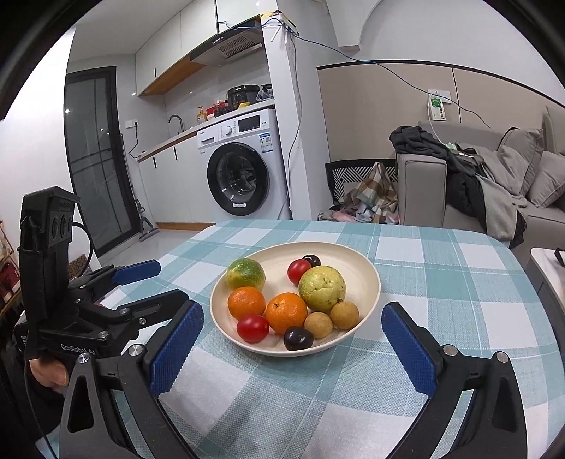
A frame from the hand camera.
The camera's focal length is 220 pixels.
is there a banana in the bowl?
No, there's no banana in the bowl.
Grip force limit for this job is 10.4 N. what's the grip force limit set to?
10.4 N
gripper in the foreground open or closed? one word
Open
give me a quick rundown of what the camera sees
A shallow bowl of assorted fruit sits on a checked tablecloth, with blue-padded black gripper fingers in the foreground. Behind it are a kitchen area with a front-load washing machine and a grey sofa with clothes and cushions on it. Another black gripper device with a hand at it is on the left.
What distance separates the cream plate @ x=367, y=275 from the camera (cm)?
approx. 24.6 cm
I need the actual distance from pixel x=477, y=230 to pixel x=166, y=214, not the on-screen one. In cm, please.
approx. 246.4 cm
